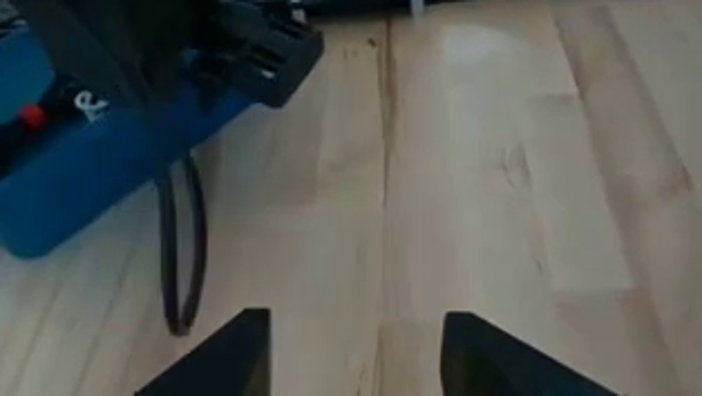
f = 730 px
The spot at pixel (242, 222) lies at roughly 47.3 cm from the camera.
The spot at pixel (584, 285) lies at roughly 40.1 cm from the camera.
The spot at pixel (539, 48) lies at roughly 60.2 cm from the camera.
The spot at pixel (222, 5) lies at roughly 42.6 cm from the camera.
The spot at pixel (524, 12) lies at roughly 65.4 cm from the camera.
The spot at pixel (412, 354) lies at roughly 37.7 cm from the camera.
